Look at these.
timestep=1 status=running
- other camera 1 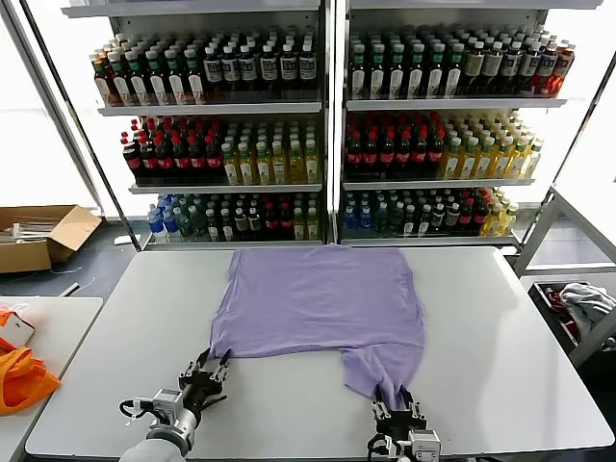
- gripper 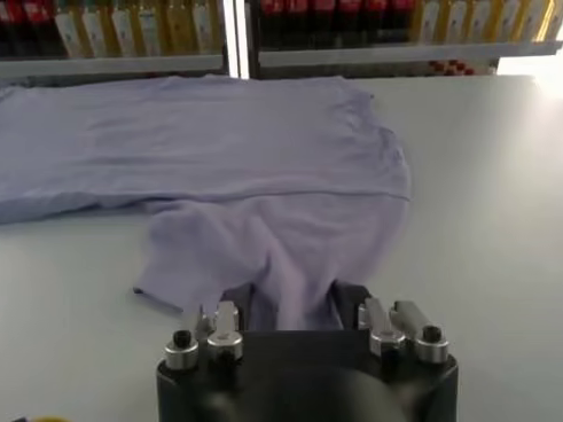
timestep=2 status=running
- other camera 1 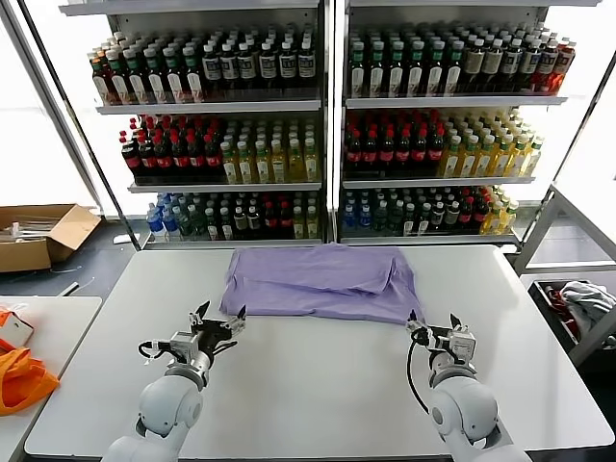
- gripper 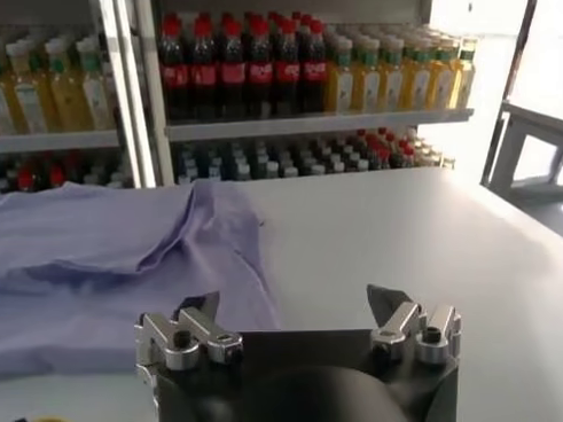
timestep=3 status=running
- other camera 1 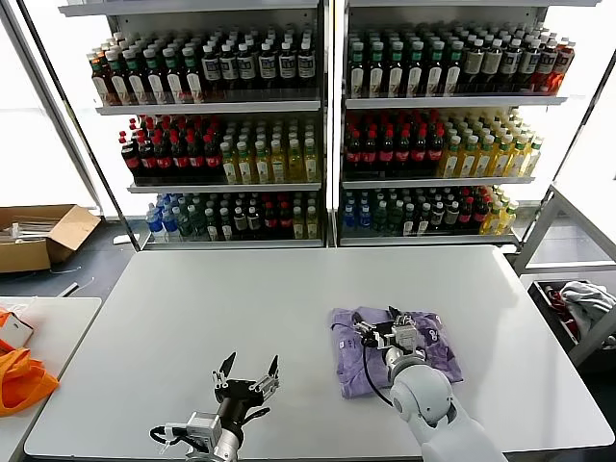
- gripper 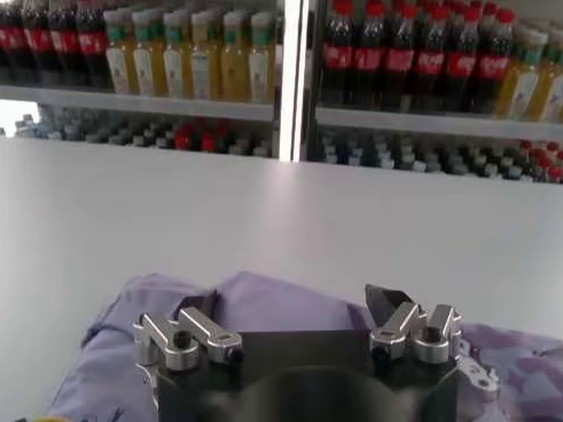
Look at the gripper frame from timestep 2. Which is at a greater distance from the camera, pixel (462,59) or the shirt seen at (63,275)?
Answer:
Pixel (462,59) is further.
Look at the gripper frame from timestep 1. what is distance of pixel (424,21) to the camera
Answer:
It's 101.1 cm away.
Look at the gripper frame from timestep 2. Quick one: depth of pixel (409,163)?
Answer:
I'd estimate 111.6 cm.
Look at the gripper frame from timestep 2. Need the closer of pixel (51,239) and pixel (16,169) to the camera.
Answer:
That's pixel (51,239).
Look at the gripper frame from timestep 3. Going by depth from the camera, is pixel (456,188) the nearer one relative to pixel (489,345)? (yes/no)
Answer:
no
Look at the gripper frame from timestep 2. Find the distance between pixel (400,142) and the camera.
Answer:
118.3 cm or so.
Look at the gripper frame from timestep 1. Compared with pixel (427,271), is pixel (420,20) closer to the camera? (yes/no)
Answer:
no
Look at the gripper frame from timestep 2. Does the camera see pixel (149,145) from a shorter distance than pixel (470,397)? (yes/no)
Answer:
no
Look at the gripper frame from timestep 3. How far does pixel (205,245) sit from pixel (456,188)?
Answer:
That's roughly 27.5 cm.
